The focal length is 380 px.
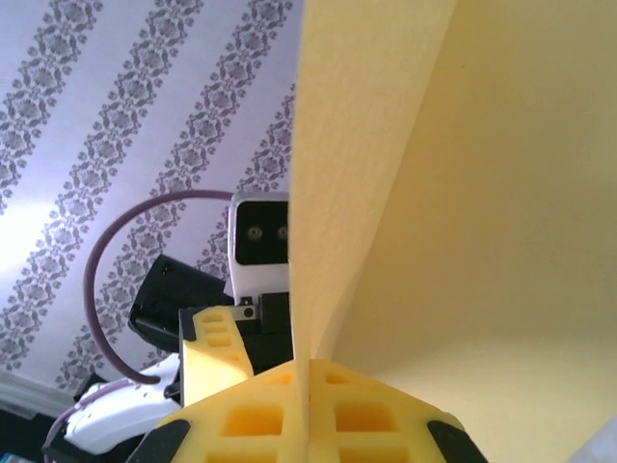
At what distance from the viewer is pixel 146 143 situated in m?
0.701

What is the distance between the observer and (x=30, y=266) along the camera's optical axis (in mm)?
699

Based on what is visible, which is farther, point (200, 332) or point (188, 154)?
point (188, 154)

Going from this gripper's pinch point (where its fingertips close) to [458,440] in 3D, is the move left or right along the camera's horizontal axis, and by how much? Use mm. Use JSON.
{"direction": "right", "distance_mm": 22}

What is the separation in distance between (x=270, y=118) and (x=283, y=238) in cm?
57.8

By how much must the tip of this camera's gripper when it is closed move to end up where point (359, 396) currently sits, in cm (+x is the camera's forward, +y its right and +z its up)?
(-2.2, 0.9, 0.5)

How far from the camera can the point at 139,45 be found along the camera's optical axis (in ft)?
2.185

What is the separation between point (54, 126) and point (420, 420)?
31.17 inches

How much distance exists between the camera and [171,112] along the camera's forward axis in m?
0.701

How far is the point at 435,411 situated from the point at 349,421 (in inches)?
0.63

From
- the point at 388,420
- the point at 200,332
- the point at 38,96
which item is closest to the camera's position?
the point at 388,420

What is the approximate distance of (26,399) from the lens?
29.13 inches

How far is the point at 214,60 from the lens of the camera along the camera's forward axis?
0.701m

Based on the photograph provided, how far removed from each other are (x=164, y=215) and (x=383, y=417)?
74.2 centimetres

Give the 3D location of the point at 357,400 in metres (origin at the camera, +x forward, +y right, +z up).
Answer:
(0.070, 0.009, -0.031)

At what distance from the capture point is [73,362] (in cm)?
74.7

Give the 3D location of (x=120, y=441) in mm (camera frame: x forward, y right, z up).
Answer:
(438, -220, -240)

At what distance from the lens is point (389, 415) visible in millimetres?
67

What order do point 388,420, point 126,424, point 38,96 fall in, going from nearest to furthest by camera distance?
point 388,420, point 126,424, point 38,96

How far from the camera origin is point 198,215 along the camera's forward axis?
75.7 cm

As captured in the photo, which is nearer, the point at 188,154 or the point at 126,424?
the point at 126,424

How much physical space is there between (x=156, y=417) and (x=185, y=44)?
0.613 meters

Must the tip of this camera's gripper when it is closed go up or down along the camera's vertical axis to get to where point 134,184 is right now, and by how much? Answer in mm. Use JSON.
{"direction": "up", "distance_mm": 131}

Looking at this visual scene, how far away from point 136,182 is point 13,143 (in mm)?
207

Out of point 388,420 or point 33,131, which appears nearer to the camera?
point 388,420

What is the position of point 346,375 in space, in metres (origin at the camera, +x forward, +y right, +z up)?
(0.080, 0.008, -0.030)

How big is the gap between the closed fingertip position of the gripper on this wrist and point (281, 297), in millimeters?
135
